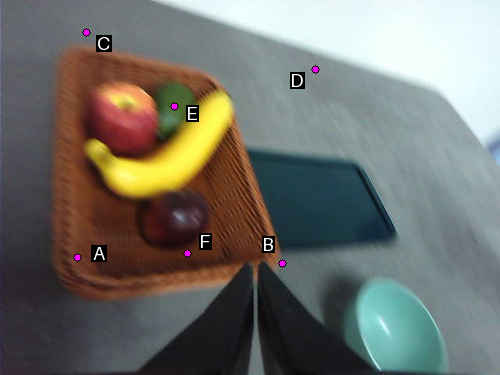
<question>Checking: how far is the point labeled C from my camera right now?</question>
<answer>50.5 centimeters.</answer>
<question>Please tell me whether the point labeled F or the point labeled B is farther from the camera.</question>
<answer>The point labeled B.</answer>
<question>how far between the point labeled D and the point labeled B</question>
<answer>51.1 centimeters.</answer>
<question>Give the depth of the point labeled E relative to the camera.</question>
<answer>40.2 centimeters.</answer>
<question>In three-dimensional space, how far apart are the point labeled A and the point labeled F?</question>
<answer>11.9 centimeters.</answer>
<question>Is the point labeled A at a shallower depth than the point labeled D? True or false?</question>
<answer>True.</answer>
